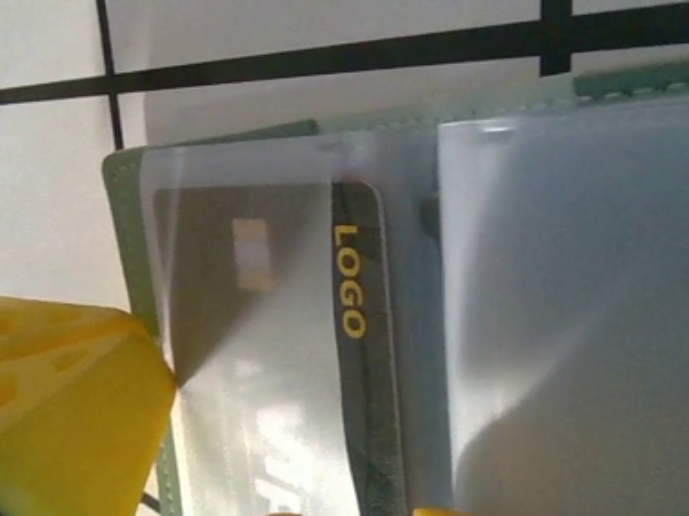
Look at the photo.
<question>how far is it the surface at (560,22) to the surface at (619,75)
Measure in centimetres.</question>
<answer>0.9 cm</answer>
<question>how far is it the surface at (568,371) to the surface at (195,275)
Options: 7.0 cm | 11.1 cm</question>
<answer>7.0 cm</answer>
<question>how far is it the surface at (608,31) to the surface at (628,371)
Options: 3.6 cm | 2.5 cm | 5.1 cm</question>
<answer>3.6 cm</answer>
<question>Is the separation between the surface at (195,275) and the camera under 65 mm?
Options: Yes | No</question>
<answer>No</answer>
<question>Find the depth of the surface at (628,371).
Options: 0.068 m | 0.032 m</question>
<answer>0.068 m</answer>
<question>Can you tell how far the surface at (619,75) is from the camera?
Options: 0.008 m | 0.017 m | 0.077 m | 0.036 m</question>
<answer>0.077 m</answer>
